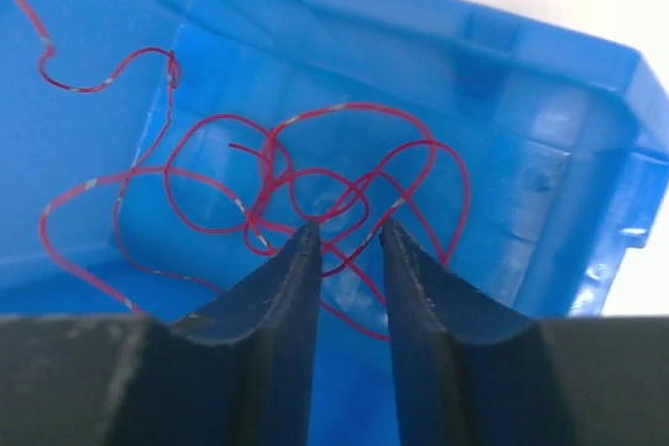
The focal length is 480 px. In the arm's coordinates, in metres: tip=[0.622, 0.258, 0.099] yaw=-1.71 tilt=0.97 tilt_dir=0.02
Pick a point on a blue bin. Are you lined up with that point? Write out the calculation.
Blue bin: at (560, 123)
Going straight down, the gripper lands at: (387, 222)
Gap right in the picture ~ 0.067 m
Gap up in the picture ~ 0.034 m
Picture right, in the arm's axes = (cos(yaw), sin(yaw)) = (cos(-1.71), sin(-1.71)) = (-0.139, -0.990)
Picture up, in the arm's axes = (-sin(yaw), cos(yaw)) = (0.990, -0.139)
Move = gap right * picture right + gap up * picture up = 0.067 * (-0.139, -0.990) + 0.034 * (0.990, -0.139) = (0.024, -0.071) m
New position = tip + move = (0.622, 0.258) + (0.024, -0.071) = (0.646, 0.187) m
Distance to move = sqrt(0.024**2 + (-0.071)**2) = 0.075 m
Lined up (within 0.02 m)? 0.075 >= 0.02, so no
